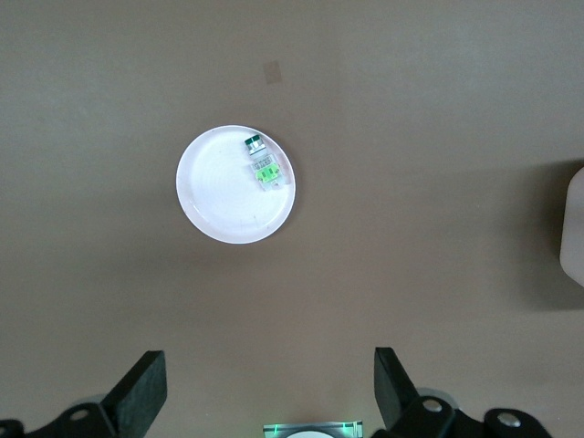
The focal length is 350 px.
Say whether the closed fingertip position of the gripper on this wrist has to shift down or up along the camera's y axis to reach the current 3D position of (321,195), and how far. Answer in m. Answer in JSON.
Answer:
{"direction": "up", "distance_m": 0.105}

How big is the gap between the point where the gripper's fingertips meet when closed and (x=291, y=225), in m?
0.42

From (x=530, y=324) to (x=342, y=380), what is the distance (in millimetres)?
347

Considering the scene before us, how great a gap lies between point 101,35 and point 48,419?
73.2cm

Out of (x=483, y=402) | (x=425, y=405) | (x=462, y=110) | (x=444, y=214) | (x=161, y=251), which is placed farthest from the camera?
(x=483, y=402)

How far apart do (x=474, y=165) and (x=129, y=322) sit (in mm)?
645

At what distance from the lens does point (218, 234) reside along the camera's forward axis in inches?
22.71

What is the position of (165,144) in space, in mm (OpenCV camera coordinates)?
(-201, -122, 548)

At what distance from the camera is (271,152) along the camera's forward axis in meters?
0.53

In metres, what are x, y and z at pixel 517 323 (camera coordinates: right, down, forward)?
(0.389, 0.175, 0.612)

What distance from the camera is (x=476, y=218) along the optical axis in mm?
562

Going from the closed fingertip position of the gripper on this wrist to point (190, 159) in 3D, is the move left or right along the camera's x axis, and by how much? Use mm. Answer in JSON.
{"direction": "left", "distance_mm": 151}

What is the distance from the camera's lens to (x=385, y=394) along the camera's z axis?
0.424 ft

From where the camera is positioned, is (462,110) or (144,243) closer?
(462,110)

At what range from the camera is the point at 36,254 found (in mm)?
608

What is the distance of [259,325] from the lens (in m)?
0.63

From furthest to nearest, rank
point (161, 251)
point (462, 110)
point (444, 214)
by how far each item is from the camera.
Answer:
point (161, 251)
point (444, 214)
point (462, 110)

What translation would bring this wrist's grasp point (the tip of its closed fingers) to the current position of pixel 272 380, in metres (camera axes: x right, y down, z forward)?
(-0.032, 0.236, 0.501)

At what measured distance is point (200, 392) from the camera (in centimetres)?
67.9

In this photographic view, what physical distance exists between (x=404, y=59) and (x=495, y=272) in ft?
1.22

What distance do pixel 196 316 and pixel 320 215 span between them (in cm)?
28.8

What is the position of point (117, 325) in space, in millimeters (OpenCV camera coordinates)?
(-325, 187, 643)

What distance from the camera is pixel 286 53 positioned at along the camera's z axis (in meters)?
0.51

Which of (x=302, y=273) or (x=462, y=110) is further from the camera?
(x=302, y=273)

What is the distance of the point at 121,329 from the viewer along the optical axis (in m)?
0.65

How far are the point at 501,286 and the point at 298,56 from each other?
0.49 metres

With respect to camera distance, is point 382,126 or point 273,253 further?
point 273,253
